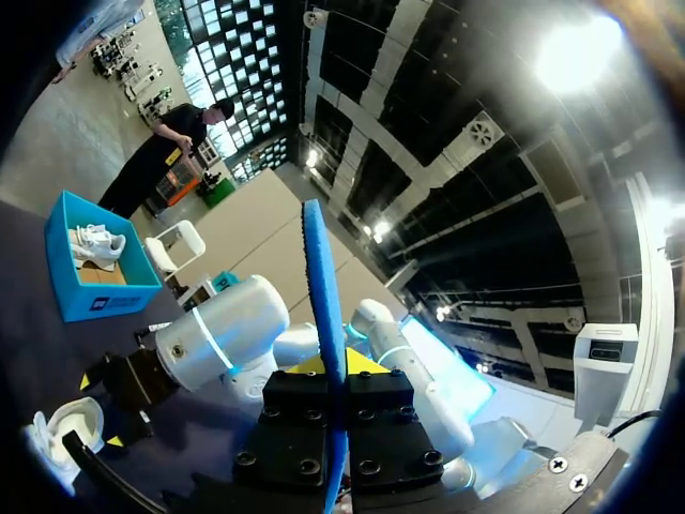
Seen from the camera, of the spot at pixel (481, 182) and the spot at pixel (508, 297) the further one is the spot at pixel (508, 297).
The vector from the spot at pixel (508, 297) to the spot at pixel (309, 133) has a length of 26.5 ft.
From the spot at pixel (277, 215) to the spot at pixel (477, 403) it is 8.5 ft.
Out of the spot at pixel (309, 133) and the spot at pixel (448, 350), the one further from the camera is the spot at pixel (309, 133).
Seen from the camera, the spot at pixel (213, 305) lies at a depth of 0.8 ft.
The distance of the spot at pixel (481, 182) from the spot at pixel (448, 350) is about 12.3 ft.
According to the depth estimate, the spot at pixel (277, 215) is 7.8 ft from the camera.
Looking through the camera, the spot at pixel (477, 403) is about 4.1 ft away.
